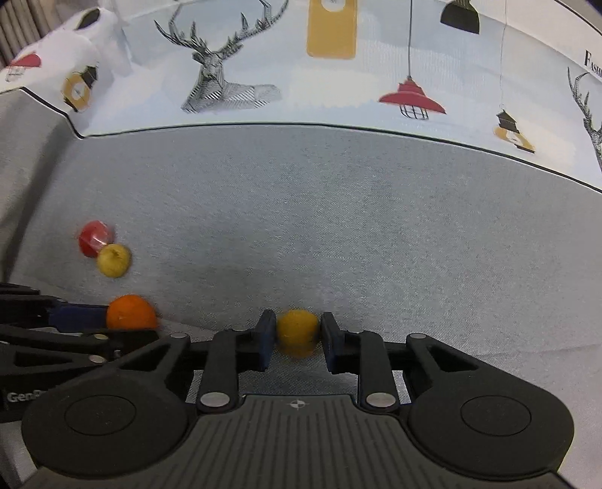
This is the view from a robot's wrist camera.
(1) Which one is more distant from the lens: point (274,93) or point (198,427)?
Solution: point (274,93)
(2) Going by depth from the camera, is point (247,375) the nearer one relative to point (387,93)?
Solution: yes
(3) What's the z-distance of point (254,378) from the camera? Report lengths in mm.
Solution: 155 millimetres
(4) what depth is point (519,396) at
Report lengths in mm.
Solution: 47 millimetres
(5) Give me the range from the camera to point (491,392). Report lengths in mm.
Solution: 51 millimetres
